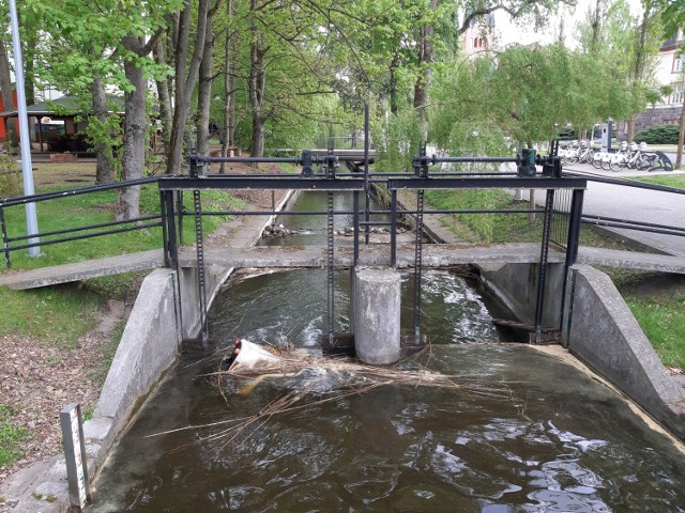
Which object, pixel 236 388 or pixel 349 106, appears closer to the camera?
pixel 236 388

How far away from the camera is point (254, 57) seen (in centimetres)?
2591

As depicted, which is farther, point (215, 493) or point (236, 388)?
point (236, 388)

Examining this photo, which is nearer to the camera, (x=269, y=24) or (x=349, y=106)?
(x=269, y=24)

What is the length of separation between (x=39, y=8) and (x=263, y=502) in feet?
26.4

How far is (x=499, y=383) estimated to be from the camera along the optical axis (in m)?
7.64

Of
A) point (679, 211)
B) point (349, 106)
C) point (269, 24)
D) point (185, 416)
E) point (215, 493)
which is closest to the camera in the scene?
point (215, 493)

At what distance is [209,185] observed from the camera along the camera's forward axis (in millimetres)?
8180

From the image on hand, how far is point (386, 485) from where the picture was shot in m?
5.43

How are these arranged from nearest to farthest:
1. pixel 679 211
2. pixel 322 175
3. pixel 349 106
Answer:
pixel 322 175, pixel 679 211, pixel 349 106

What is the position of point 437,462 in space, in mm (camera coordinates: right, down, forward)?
(922, 2005, 5840)

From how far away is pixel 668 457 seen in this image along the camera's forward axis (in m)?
5.91

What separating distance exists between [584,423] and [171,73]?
826cm

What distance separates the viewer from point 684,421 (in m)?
6.20

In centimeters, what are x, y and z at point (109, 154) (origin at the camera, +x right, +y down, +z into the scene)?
(-549, -241, 1416)

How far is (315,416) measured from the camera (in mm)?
6785

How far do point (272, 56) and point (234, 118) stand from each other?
6.23m

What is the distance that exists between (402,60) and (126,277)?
18931 mm

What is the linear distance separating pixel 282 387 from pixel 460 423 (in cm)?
228

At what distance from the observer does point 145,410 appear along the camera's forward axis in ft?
22.5

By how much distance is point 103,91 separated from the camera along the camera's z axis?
51.5 ft

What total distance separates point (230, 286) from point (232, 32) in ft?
43.1

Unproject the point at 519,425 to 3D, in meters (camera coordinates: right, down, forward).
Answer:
(1.94, 1.86, 6.57)
